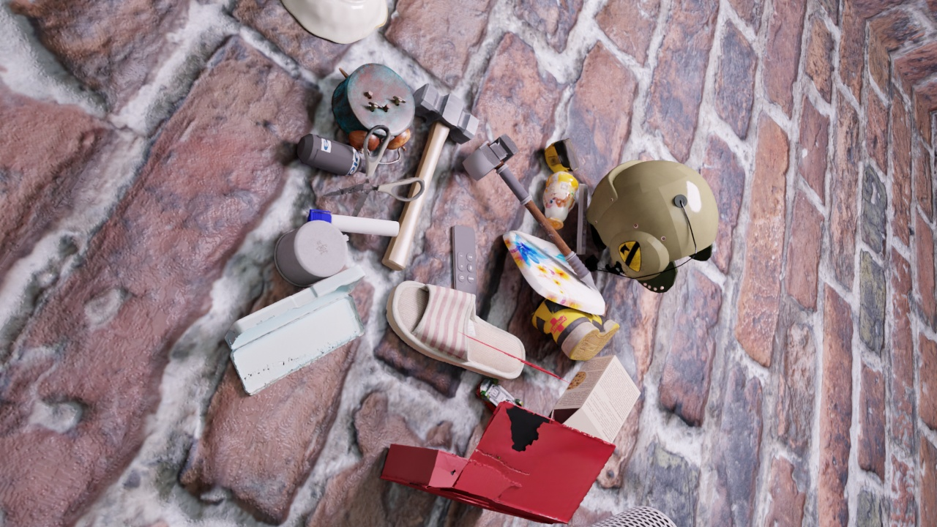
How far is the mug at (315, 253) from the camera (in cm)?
94.3
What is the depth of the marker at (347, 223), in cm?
99.5
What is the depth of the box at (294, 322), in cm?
90.4
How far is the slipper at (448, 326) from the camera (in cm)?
107.0
